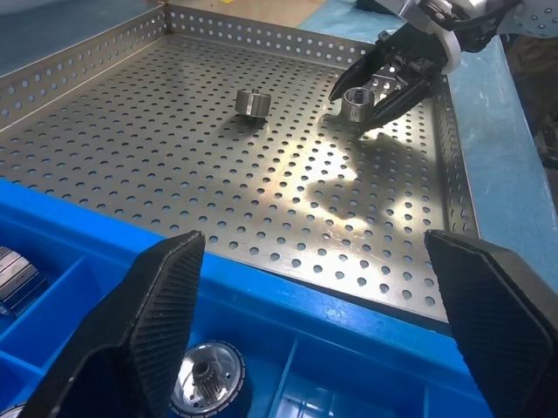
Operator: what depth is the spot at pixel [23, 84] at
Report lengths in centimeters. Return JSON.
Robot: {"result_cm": 31.0}
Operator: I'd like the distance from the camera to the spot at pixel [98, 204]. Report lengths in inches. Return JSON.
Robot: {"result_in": 9.9}
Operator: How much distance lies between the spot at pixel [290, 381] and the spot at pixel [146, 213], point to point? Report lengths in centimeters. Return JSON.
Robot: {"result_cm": 15.4}
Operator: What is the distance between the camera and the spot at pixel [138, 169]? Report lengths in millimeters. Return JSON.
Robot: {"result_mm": 281}
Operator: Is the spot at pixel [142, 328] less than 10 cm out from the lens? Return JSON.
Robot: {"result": true}
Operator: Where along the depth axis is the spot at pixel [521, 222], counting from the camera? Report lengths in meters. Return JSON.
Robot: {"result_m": 0.279}
